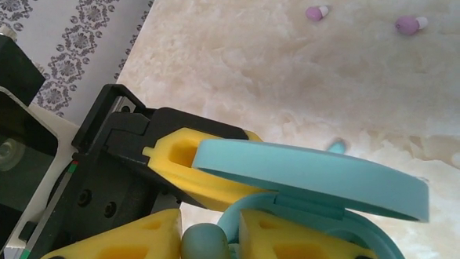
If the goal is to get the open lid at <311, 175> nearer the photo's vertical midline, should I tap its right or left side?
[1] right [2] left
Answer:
1
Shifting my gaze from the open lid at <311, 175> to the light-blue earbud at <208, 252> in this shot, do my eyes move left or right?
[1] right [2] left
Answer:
2
